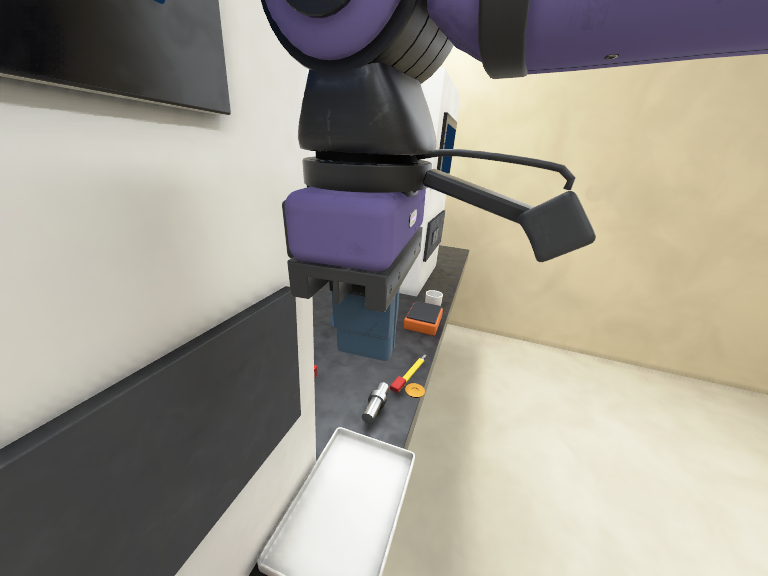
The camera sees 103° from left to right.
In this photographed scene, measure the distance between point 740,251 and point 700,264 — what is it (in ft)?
0.71

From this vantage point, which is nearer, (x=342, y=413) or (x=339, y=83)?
(x=339, y=83)

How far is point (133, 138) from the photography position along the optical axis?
0.671ft

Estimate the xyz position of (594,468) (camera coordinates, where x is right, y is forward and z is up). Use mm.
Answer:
(1134, 1660, -972)

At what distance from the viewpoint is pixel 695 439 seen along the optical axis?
1.90 metres

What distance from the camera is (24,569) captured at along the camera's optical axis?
18.1 centimetres

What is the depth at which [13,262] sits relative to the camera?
0.534 ft

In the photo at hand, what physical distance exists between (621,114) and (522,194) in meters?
0.75

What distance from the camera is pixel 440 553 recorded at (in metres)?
1.25

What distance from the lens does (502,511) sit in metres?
1.42

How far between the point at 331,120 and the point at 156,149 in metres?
0.16

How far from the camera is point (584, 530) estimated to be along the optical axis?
136.9 cm

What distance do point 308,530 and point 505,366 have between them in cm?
223.0

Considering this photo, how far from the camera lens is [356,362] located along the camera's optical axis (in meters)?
0.94

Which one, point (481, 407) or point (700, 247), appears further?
point (700, 247)

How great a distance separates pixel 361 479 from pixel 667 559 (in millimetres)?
1603

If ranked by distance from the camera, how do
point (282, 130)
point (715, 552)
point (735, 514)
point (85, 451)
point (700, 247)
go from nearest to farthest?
point (85, 451)
point (282, 130)
point (715, 552)
point (735, 514)
point (700, 247)

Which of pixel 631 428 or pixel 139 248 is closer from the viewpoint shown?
pixel 139 248

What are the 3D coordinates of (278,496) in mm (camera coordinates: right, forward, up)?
(-170, 496, -336)

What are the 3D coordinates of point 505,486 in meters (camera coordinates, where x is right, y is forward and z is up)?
(0.604, 1.531, -0.987)

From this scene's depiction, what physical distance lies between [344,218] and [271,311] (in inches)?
10.24

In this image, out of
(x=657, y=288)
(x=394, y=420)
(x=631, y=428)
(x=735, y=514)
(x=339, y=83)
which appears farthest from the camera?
(x=657, y=288)

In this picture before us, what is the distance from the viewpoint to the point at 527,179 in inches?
93.17
